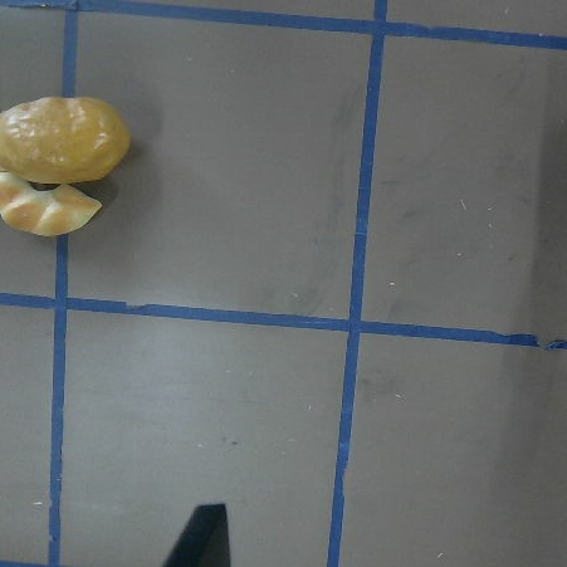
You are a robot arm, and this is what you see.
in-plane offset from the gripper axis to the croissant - Left: 22.6 cm, then up: 14.6 cm
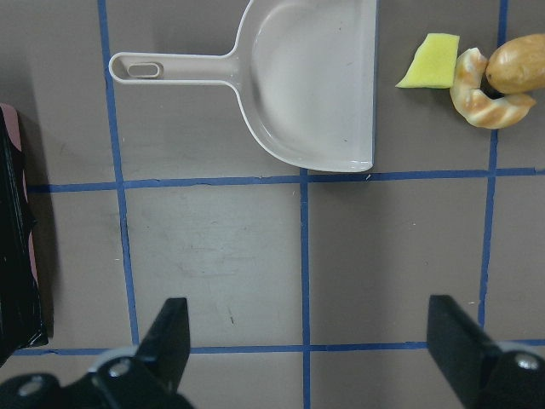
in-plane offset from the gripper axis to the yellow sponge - Right: 15.4 cm, then up: 13.0 cm
